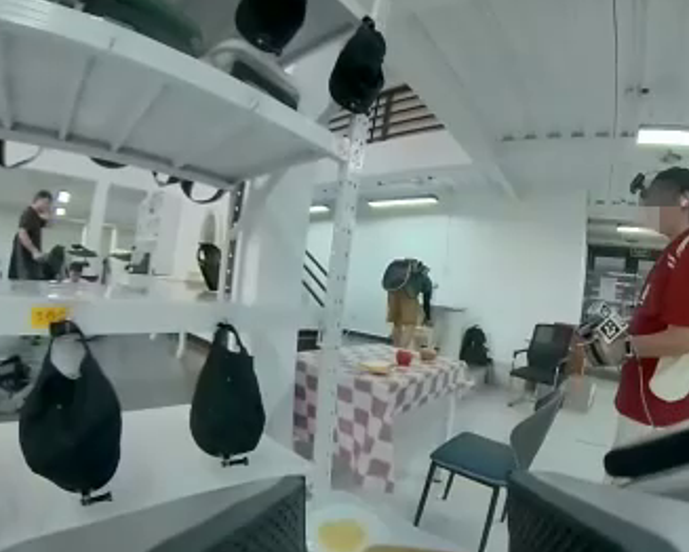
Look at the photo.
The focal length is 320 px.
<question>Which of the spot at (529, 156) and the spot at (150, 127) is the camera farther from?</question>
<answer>the spot at (529, 156)</answer>
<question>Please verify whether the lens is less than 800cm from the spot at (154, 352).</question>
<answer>yes</answer>
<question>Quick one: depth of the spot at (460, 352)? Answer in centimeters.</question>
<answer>around 393cm</answer>
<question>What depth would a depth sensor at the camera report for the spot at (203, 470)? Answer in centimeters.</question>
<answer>around 67cm</answer>
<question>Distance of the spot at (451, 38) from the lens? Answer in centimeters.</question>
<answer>around 190cm</answer>
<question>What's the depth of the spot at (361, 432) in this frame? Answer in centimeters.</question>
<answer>around 108cm</answer>
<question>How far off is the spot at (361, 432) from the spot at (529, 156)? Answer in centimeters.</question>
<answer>around 325cm</answer>
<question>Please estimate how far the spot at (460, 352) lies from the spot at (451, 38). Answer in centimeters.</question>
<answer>around 347cm</answer>
